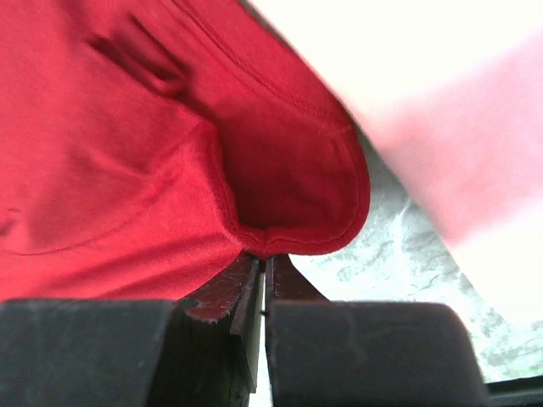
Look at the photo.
Input: Find the distance between the surface at <197, 95> and the camera. Report lengths in centimeters. A rough figure will do.
Output: About 15 centimetres from the camera.
Input: depth from camera for the surface at <473, 15>
Report lengths in centimeters. A rough figure will do.
Output: Roughly 9 centimetres.
Input: Next, the distance between the surface at <526, 198> and the surface at <232, 16>. Report lengths in centimeters. A rough figure will do.
Output: About 13 centimetres.
Input: Given 34 centimetres, is the surface at <256, 223> nearer the camera than that?
Output: yes
Input: What distance separates the surface at <120, 172> from the camera (centimeters)? A rough figure will do.
Output: About 17 centimetres from the camera.
Input: Along the viewing direction, how far away is the surface at <232, 16> (centimeters)? A rough figure will do.
Output: About 13 centimetres from the camera.
Input: Determine the distance from the surface at <454, 238> to the surface at <256, 223>. Report lengths in centimeters. A rough figure will do.
Output: Roughly 8 centimetres in a straight line.
